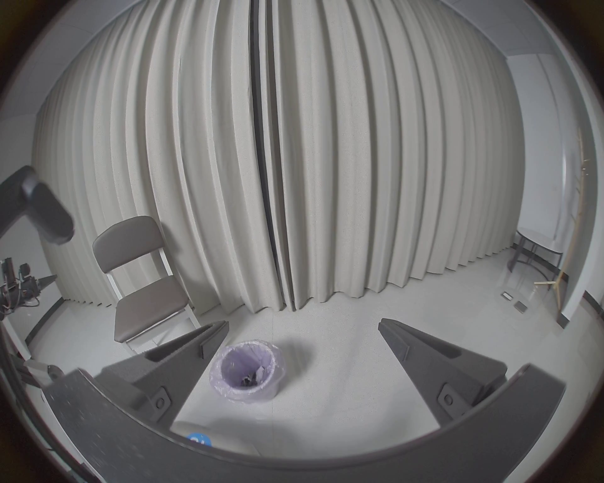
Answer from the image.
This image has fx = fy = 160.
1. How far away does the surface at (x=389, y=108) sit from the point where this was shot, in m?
approximately 0.661 meters
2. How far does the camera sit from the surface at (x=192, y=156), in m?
approximately 0.692 meters
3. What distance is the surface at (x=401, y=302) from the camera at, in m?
approximately 1.034 meters
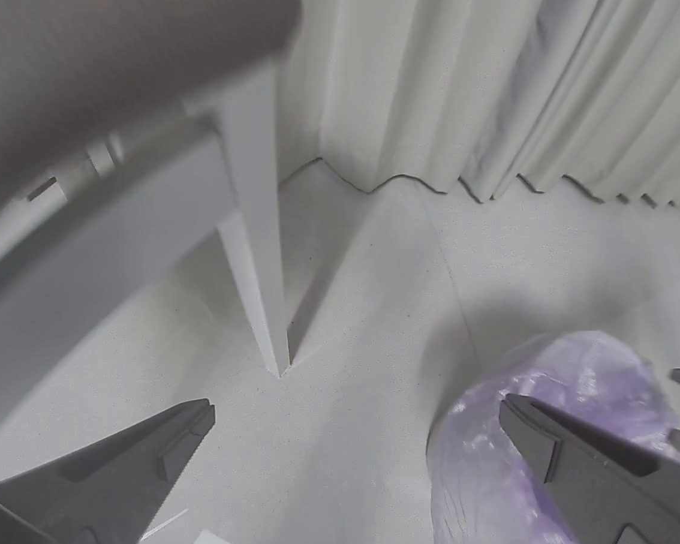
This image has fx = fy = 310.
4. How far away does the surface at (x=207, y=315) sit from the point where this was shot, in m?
approximately 0.463 meters
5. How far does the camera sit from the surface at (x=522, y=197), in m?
approximately 0.712 meters
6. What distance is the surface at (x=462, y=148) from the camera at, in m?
approximately 0.544 meters
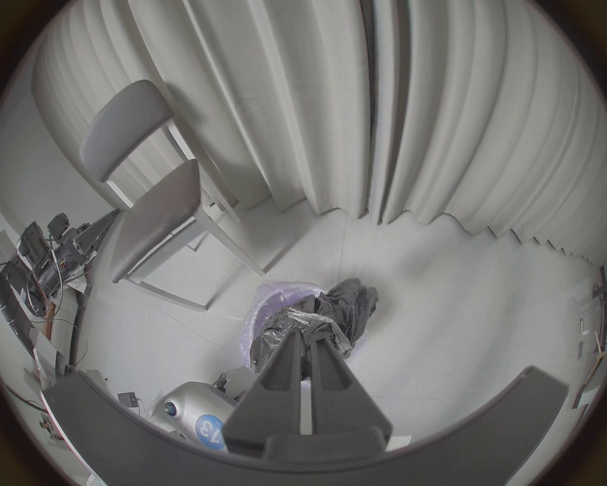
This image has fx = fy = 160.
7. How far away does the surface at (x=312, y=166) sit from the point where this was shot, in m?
approximately 0.553 meters
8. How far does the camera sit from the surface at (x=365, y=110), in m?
approximately 0.342 meters
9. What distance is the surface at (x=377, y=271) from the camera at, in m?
approximately 0.600 meters
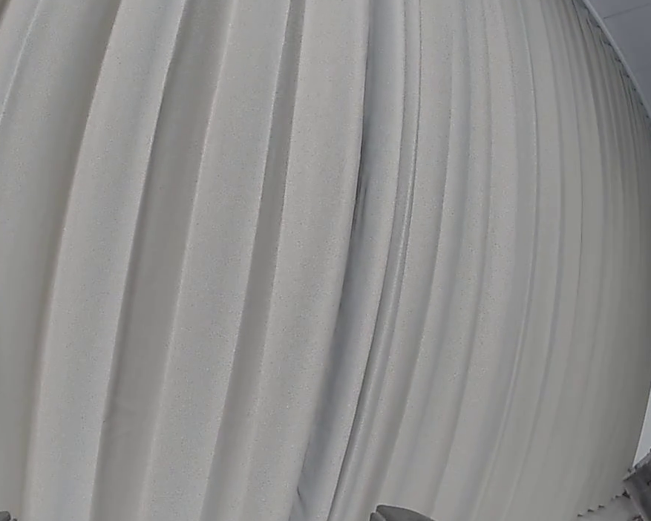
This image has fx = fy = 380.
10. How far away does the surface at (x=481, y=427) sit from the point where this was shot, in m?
approximately 1.060 meters
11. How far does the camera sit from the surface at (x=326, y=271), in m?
approximately 0.729 meters
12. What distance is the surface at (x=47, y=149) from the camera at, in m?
approximately 0.483 meters
